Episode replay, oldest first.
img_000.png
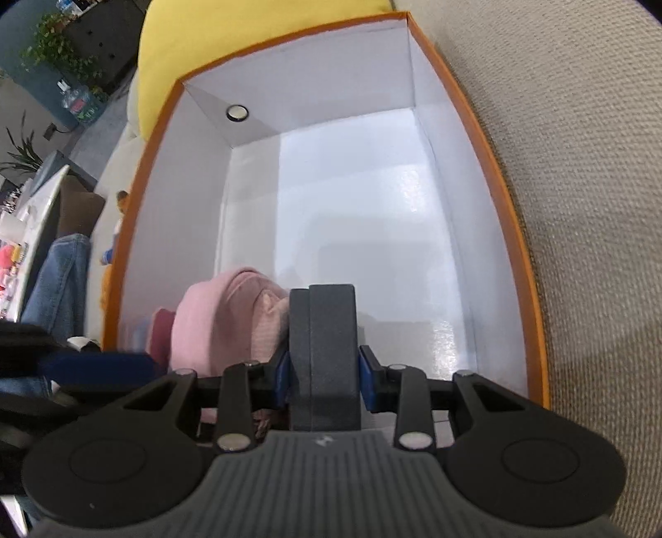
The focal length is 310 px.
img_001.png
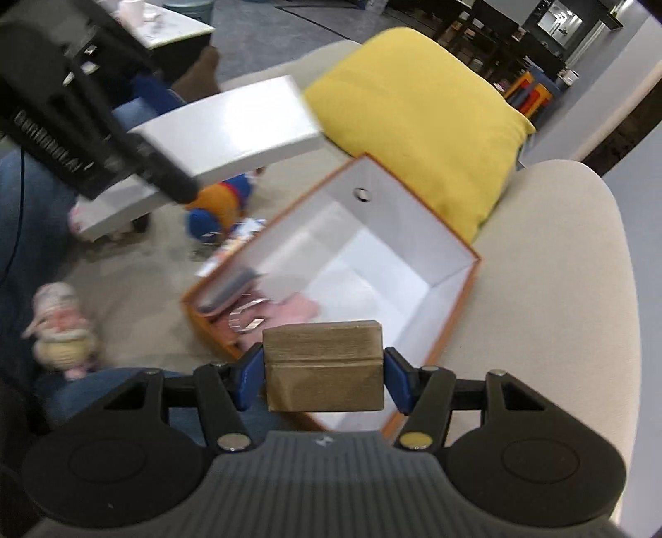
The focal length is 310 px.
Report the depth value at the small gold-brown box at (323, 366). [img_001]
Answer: 122mm
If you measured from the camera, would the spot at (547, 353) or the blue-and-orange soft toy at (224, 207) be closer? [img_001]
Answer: The spot at (547, 353)
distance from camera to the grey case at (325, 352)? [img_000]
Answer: 123mm
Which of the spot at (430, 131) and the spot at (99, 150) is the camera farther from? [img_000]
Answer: The spot at (99, 150)
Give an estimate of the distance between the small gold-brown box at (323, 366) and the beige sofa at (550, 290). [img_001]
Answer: 290mm
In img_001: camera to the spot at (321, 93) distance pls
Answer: 512mm
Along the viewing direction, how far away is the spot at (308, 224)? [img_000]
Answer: 254mm
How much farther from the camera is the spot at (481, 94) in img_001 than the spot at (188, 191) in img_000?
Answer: 248mm
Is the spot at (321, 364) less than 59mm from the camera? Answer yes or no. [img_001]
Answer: No
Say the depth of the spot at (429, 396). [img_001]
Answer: 77mm
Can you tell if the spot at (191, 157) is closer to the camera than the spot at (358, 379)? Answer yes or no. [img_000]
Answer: No
